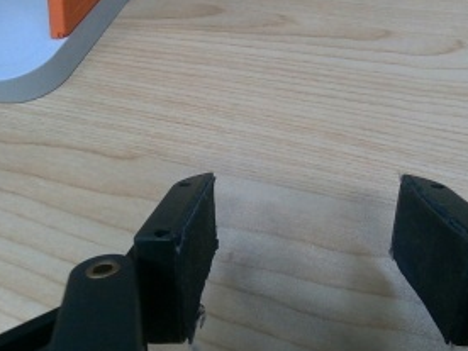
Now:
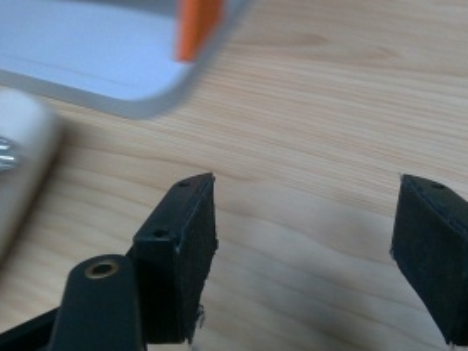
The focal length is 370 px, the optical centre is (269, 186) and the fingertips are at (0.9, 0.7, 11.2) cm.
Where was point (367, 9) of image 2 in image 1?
out of view
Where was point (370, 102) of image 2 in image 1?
[264, 70]
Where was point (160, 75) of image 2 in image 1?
[33, 53]
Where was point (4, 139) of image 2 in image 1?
out of view
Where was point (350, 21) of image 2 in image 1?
out of view
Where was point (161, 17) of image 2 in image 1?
out of view
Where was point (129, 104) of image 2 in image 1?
out of view
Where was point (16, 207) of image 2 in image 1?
out of view
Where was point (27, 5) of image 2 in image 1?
out of view
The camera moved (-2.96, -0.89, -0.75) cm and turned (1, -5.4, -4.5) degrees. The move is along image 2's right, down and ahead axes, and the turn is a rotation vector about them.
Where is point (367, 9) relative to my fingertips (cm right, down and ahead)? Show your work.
In image 1: out of view, so can't triangulate
Estimated depth ≈ 20.9 cm
Right of the camera = (x − centre x) × depth / focal length = (367 − 269) × 20.9 / 370 = 5.5 cm
Down from the camera = (y − centre y) × depth / focal length = (9 − 186) × 20.9 / 370 = -10.0 cm
From the fingertips = (right, down, depth) − fingertips = (5.5, -10.0, 20.9) − (0.9, 0.7, 11.2) = (4.6, -10.7, 9.7) cm
Between the fingers? no
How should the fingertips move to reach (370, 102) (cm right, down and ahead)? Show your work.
In image 1: (264, 70)
Lens distortion: small
With the camera's turn undone = (264, 70) rotated by (-1, 5.4, 4.5) degrees = (308, 78)
Parallax in x = 308 − 370 = -62 px
Pixels from centre = 308 − 269 = 39 px
Depth = (focal length × move right − pixels from centre × move ahead) / parallax = (370 × (-2.96) − 39 × (-0.75)) / (-62) = (-1095.2 − (-29.25)) / (-62) = -1065.95 / (-62) = 17.2 cm
Right of the camera = (x − centre x) × depth / focal length = (370 − 269) × 17.2 / 370 = 4.7 cm
Down from the camera = (y − centre y) × depth / focal length = (102 − 186) × 17.2 / 370 = -3.9 cm
From the fingertips = (right, down, depth) − fingertips = (4.7, -3.9, 17.2) − (0.9, 0.7, 11.2) = (3.8, -4.6, 6.0) cm
Between the fingers? no
